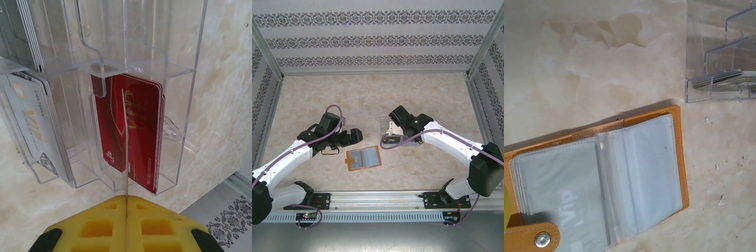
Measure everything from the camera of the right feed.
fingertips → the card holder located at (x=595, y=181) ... 113 millimeters
